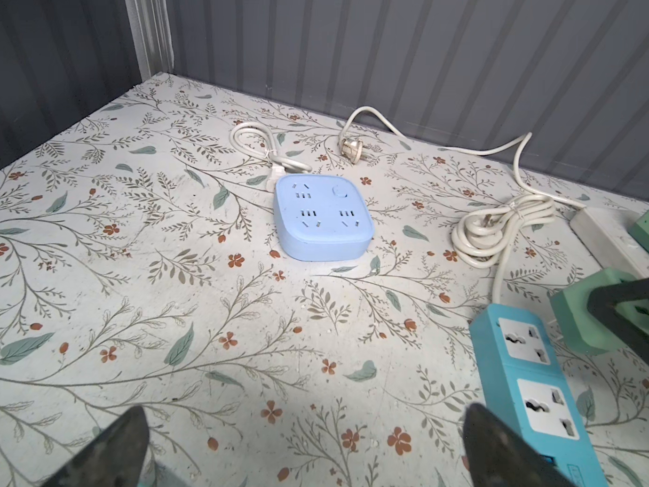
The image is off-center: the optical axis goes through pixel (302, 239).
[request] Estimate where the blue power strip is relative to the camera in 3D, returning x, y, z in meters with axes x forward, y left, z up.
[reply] (0.234, -0.163, -0.098)
